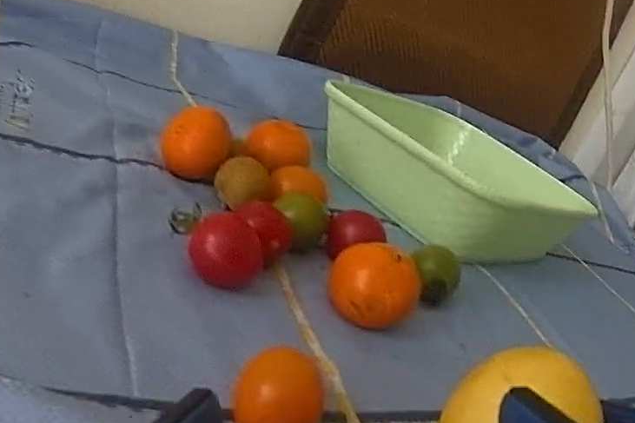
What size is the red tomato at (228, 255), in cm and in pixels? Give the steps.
Real size ≈ 3.1 cm
Opposite edges: (200, 222), (251, 281)
Size in pixels = √((251 - 200)² + (281 - 222)²) = 78 px
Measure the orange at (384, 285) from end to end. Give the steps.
Real size ≈ 4.0 cm
Opposite edges: (327, 285), (420, 285)
Size in pixels = 420 - 327 = 93 px
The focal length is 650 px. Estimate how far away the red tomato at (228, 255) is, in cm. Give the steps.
Distance from the camera = focal length · real size / size in pixels = 650 · 3.1 / 78 = 25.8 cm
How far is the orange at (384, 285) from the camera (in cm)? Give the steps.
Distance from the camera = focal length · real size / size in pixels = 650 · 4.0 / 93 = 28.0 cm
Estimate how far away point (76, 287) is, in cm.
21.4
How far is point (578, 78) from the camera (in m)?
0.734
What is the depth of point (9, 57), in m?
0.358
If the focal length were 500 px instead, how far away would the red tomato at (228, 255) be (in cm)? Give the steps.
Distance from the camera = focal length · real size / size in pixels = 500 · 3.1 / 78 = 19.9 cm
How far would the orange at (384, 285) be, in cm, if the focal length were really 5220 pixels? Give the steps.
Distance from the camera = focal length · real size / size in pixels = 5220 · 4.0 / 93 = 224.5 cm
